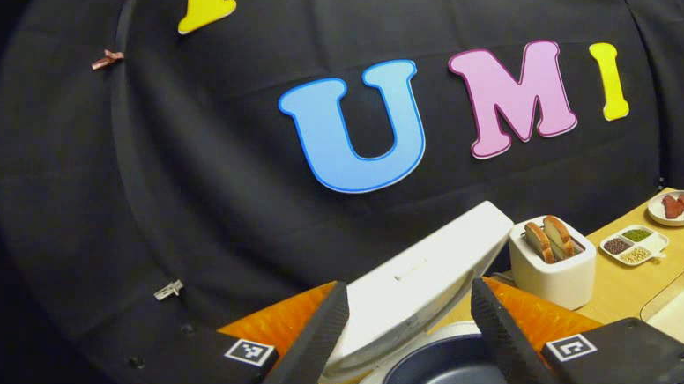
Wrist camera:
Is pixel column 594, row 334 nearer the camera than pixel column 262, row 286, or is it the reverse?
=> Pixel column 594, row 334
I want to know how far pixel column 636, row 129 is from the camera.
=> 0.51 m
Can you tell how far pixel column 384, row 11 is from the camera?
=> 0.56 m
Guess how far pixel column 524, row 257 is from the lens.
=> 0.45 m
